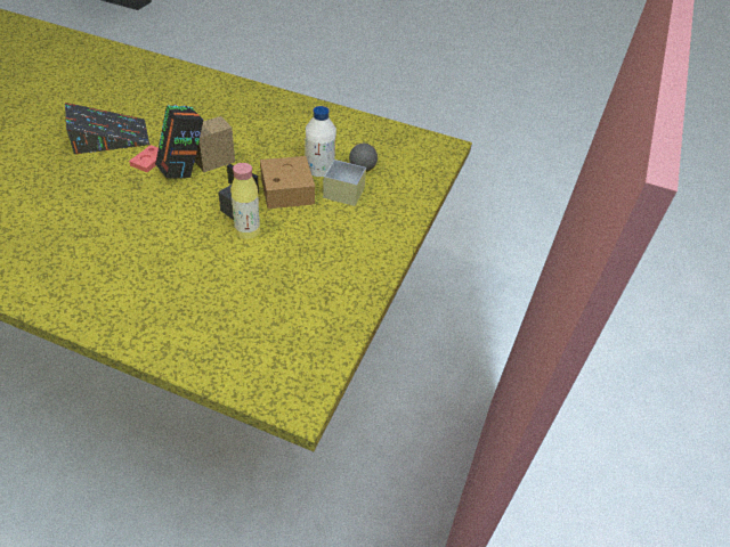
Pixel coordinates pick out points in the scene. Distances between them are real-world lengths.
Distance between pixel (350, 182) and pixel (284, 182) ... 0.121 meters
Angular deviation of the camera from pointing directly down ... 45 degrees
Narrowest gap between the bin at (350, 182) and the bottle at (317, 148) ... 0.019 meters
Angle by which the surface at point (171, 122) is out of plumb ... 20 degrees
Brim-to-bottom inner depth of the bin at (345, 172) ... 0.048 meters
